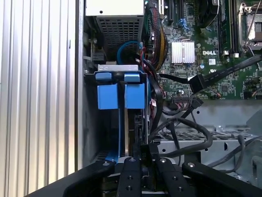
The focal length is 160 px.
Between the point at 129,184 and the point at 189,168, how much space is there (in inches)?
1.61

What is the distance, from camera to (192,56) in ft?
1.010

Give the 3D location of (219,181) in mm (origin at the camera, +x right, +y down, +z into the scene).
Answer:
(47, 43, 85)

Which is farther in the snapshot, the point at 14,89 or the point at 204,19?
the point at 14,89

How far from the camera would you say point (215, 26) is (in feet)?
1.034

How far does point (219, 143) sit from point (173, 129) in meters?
0.067

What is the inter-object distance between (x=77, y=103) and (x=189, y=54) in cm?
23.8

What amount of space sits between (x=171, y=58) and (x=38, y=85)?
27.3cm

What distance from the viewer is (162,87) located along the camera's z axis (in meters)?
0.311

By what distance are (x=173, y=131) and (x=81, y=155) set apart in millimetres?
131

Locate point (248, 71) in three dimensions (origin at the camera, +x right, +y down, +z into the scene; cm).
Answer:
(23.1, -5.5, 31.4)

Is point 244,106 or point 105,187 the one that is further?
point 244,106

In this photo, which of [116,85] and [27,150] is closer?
[116,85]

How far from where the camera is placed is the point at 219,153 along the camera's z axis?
0.747ft

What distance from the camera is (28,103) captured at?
0.327 meters

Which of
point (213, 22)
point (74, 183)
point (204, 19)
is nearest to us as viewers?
point (74, 183)

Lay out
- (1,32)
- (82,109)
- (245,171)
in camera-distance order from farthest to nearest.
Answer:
(1,32), (245,171), (82,109)

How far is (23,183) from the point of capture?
319 millimetres

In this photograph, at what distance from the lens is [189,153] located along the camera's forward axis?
230 mm

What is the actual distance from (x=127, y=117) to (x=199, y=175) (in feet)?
0.327

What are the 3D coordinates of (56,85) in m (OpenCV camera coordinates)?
(-0.153, -0.031, 0.331)

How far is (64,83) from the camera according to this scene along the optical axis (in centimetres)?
33.1

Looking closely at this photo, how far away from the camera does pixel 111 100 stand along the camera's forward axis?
0.570 feet
